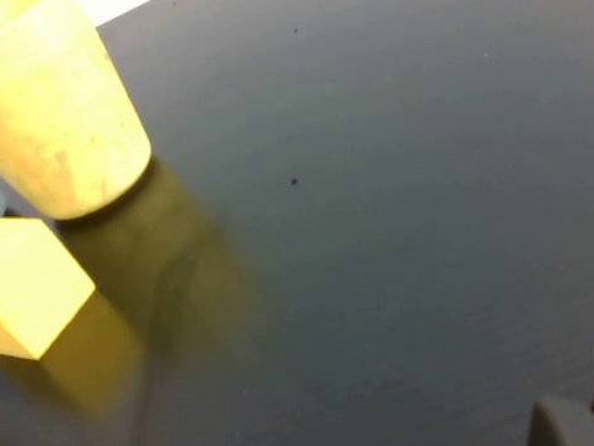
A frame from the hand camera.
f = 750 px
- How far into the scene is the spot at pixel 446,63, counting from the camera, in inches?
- approximately 10 in
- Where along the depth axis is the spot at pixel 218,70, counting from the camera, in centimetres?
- approximately 34 cm
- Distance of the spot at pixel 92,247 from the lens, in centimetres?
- approximately 27 cm
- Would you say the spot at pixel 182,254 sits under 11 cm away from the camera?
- no
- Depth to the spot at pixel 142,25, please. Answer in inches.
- approximately 17 in
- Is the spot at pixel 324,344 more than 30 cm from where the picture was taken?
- no
